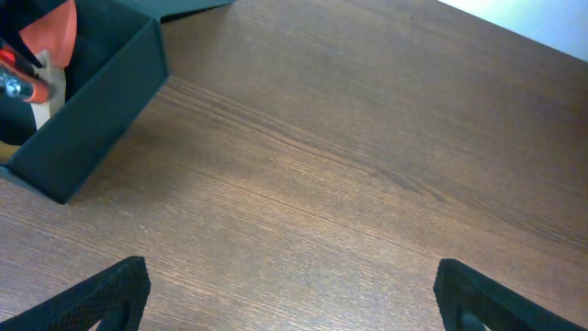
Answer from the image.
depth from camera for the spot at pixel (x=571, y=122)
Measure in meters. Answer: 0.496 m
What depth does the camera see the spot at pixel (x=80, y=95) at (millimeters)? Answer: 236 mm
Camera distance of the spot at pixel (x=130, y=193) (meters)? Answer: 0.292 m
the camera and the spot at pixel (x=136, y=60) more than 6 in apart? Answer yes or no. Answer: yes
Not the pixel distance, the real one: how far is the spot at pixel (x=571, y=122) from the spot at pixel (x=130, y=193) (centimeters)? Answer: 66.8 cm
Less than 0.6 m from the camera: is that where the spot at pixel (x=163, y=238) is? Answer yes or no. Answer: yes
